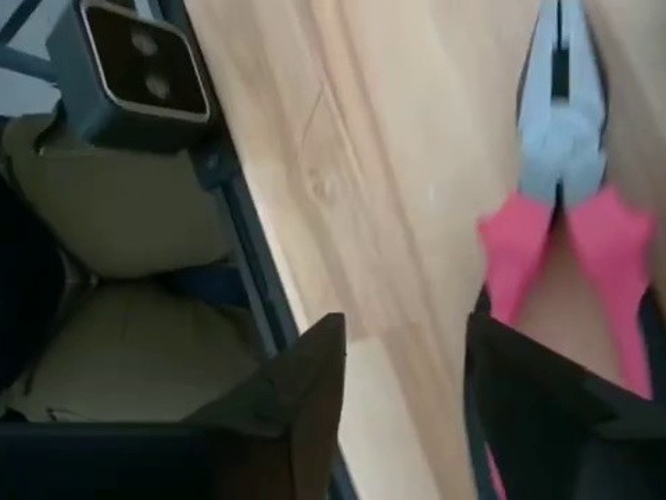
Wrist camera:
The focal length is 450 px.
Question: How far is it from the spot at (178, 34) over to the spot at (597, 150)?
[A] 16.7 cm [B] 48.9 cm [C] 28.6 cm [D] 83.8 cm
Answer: A

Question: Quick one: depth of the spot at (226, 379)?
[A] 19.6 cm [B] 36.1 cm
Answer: B

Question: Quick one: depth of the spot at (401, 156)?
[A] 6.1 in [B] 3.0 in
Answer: A

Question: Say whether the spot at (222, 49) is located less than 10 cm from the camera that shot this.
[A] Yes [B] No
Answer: B

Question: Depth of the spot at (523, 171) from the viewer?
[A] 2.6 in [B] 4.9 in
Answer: B

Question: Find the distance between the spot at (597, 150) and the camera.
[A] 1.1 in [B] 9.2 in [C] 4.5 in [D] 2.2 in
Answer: C

